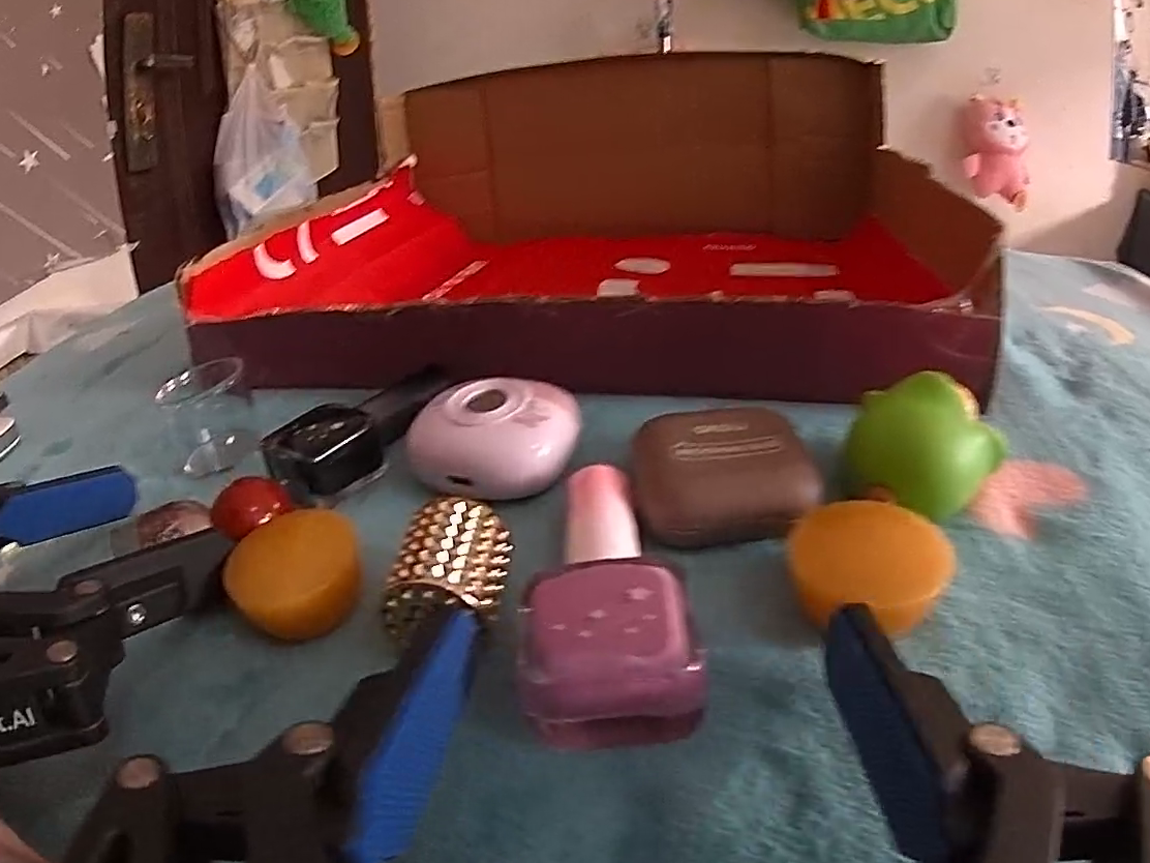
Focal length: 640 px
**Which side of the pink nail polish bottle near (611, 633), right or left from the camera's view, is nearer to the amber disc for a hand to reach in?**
Left

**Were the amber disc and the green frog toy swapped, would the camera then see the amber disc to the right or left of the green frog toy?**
Right

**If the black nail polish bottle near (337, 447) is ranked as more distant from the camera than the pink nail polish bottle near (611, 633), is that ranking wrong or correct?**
Correct

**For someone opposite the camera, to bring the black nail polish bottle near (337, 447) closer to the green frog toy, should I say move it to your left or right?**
Left

